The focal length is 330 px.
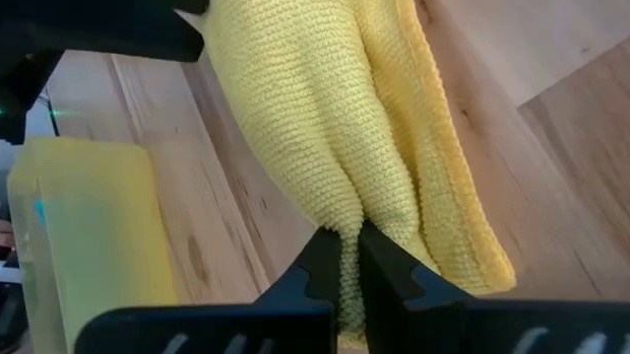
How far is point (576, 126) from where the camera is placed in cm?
7.9

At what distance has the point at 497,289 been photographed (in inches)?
3.55

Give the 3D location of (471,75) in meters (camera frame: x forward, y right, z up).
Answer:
(0.094, 0.045, 0.029)

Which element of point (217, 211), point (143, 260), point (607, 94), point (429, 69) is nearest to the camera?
point (607, 94)

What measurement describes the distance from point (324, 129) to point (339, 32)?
30 mm

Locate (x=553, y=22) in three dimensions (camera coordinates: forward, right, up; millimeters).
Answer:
(81, 58, 38)

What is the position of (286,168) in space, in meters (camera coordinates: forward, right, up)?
(0.101, -0.009, 0.002)

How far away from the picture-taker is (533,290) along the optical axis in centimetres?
8.8

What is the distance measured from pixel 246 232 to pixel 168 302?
0.116 metres

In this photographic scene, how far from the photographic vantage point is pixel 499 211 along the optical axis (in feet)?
0.301

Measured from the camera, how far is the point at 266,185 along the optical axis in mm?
160

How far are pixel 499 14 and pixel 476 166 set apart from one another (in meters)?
0.041

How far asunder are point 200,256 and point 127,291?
61 millimetres

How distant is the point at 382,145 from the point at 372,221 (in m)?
0.023

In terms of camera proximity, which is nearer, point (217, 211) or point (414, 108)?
point (414, 108)

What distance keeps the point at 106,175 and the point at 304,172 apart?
0.198m

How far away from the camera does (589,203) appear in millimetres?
78

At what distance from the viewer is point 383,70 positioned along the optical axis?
0.107m

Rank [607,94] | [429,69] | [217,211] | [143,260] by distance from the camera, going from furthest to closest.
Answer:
1. [143,260]
2. [217,211]
3. [429,69]
4. [607,94]

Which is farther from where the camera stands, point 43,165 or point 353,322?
point 43,165

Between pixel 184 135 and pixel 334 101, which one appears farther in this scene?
pixel 184 135

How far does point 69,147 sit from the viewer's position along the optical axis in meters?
0.222

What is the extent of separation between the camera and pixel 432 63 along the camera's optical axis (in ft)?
0.320
